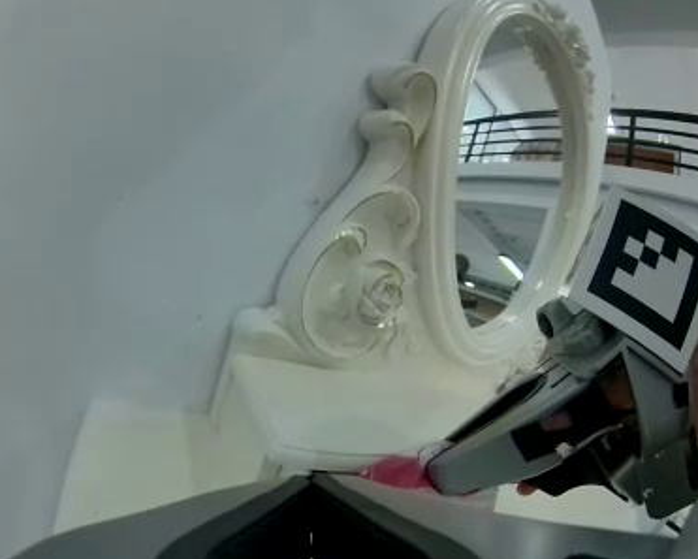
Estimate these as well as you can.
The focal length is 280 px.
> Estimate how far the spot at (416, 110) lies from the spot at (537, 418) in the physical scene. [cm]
It comes to 29.0 cm.
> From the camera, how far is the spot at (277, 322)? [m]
0.254 m, roughly.
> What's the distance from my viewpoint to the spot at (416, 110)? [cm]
Maybe 28.1 cm.
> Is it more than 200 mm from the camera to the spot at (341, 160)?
yes
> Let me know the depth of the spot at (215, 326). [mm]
About 250 mm.
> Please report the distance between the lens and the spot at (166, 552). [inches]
1.5 in, roughly.
